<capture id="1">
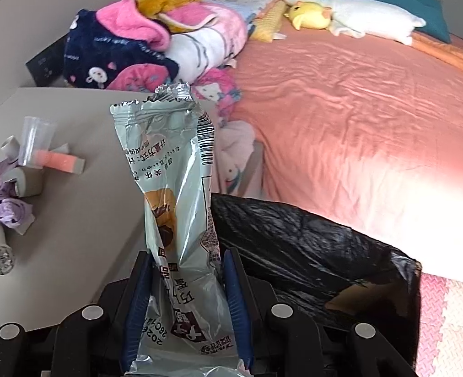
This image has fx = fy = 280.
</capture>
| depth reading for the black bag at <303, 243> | 35.4 centimetres. |
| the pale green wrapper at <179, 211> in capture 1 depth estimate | 11.7 centimetres. |
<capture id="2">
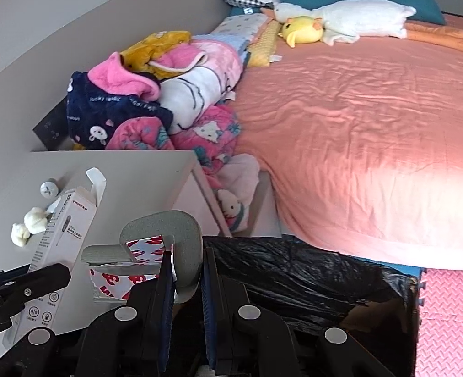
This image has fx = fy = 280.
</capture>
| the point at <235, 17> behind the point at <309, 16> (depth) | 24.6 centimetres. |
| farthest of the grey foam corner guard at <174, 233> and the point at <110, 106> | The point at <110, 106>. |
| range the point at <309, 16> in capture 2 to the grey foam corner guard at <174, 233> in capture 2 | 142.9 centimetres. |
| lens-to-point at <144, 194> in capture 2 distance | 35.6 centimetres. |
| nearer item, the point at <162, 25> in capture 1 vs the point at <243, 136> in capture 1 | The point at <162, 25> in capture 1. |
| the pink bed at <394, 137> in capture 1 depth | 71.0 centimetres. |
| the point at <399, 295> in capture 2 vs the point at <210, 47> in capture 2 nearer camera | The point at <399, 295> in capture 2. |
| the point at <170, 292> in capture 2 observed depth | 9.2 centimetres. |
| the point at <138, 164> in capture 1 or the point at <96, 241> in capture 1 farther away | The point at <96, 241> in capture 1. |
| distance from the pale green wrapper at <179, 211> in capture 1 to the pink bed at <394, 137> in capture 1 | 79.1 centimetres. |
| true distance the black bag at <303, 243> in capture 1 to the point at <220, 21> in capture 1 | 74.1 centimetres. |
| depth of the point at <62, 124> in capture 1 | 36.0 centimetres. |
